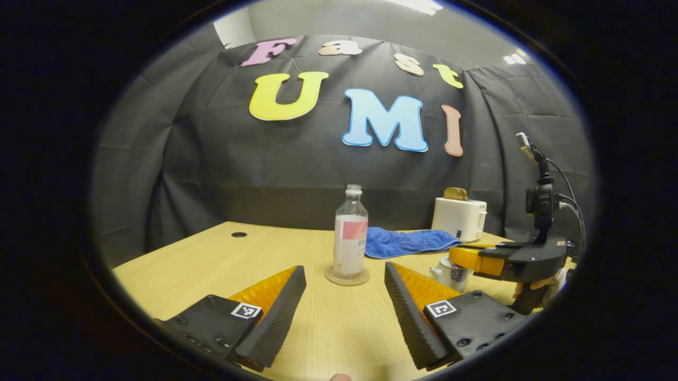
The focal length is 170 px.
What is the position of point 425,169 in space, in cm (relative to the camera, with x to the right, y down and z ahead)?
(34.1, -10.6, 60.7)

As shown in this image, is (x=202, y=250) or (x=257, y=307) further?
(x=202, y=250)

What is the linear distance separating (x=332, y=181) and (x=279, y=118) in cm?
33.0

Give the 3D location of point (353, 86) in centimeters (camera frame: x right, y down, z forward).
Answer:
(5.6, -49.4, 56.3)

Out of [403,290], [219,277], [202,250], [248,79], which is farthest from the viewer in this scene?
[248,79]

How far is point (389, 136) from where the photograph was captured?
1.892 ft

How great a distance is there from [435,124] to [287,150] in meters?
0.630

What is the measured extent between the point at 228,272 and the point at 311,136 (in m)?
0.523

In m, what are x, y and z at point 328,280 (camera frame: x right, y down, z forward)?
(-0.021, 0.193, 0.287)

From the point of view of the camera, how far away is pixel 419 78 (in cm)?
59.6

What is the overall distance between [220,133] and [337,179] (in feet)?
1.728

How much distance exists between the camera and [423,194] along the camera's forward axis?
606 mm

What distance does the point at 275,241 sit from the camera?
1.521ft

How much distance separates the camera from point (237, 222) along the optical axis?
59.6 cm

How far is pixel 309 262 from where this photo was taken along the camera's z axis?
0.356 m

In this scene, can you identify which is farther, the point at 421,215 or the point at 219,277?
the point at 421,215

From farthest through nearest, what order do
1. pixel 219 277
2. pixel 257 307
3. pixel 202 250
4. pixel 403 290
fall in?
pixel 202 250
pixel 219 277
pixel 403 290
pixel 257 307

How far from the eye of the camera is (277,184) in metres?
0.556

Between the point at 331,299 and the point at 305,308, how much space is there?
4.9cm

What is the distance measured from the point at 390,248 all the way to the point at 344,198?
0.253 meters

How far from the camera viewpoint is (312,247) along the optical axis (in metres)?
0.447

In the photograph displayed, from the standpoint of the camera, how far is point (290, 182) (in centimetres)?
56.0
